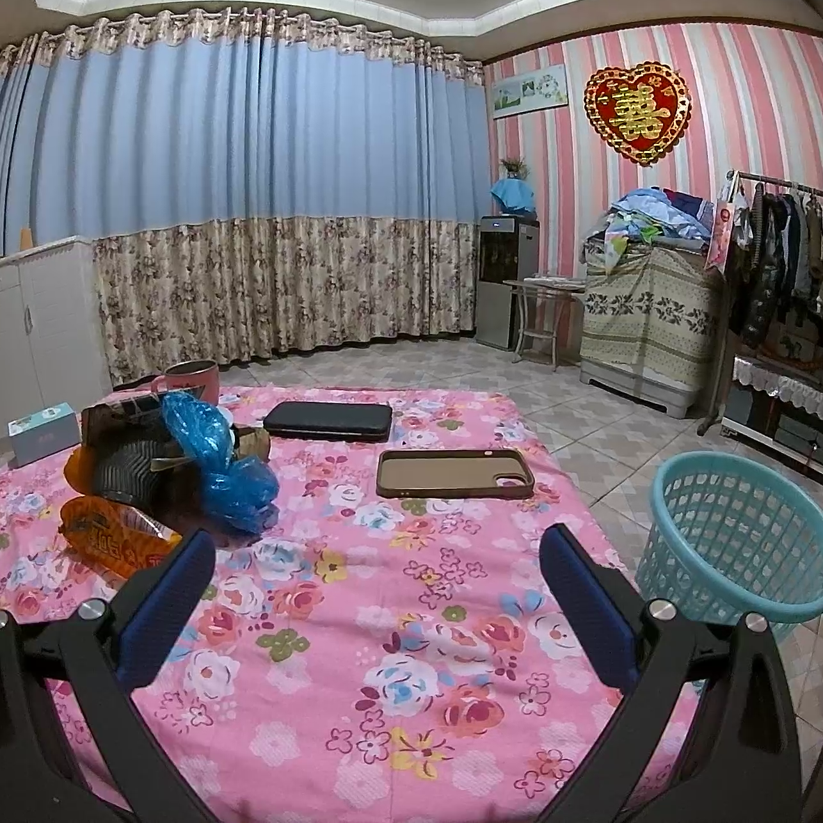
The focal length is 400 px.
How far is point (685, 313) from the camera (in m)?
1.469
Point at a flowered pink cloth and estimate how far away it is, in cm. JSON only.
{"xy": [386, 659], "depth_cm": 19.0}
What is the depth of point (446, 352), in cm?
275.7
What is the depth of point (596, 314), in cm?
196.0
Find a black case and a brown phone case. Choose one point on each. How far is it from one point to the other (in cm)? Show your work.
Black case: at (301, 420), depth ~ 47.6 cm
Brown phone case: at (443, 475), depth ~ 38.1 cm
Gap in the image plane ~ 16.5 cm
Depth gap = 47.6 - 38.1 = 9.5 cm
Straight-line distance = sqrt(gap in the image plane**2 + depth gap**2) = sqrt(16.5**2 + 9.5**2) = 19.0 cm
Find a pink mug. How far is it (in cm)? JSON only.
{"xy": [198, 376], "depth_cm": 48.4}
